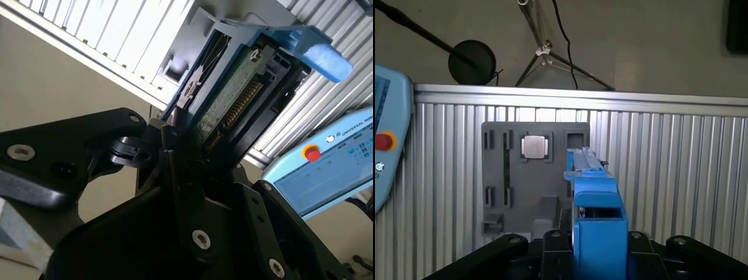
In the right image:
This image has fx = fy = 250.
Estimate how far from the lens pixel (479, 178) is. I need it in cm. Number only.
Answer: 48.8
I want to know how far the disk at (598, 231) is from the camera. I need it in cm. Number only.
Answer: 9.3
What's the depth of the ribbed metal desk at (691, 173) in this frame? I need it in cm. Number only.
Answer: 47.9
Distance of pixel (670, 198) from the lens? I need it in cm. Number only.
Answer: 48.3
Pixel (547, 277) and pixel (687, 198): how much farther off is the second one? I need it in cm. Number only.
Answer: 40.9
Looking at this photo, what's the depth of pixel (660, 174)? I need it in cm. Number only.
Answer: 48.1
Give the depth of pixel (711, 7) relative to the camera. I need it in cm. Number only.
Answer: 125.1
